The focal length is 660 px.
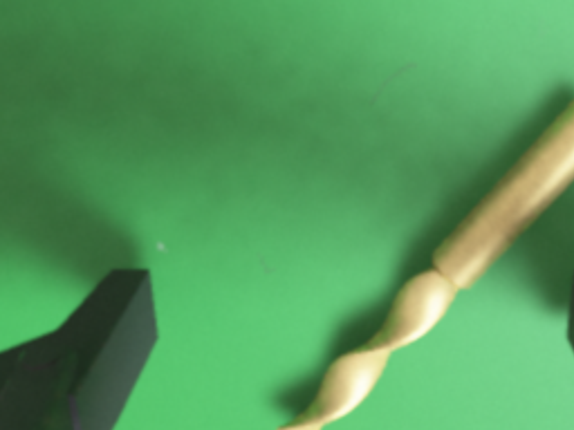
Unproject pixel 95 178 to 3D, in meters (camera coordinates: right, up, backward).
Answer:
(-0.033, 0.007, -0.118)

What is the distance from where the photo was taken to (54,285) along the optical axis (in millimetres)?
129

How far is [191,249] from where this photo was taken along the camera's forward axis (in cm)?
12.2

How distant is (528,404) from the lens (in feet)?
0.418

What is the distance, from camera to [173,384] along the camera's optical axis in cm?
13.5

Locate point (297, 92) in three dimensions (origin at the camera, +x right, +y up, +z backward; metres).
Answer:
(0.002, 0.020, -0.107)

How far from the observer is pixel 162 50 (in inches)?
4.22

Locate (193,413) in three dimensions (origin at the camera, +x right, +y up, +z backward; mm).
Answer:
(-18, -39, -138)

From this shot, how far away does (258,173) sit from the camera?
114mm

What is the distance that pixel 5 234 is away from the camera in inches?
4.93

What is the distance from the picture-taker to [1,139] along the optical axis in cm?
11.7

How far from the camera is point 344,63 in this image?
10.4cm
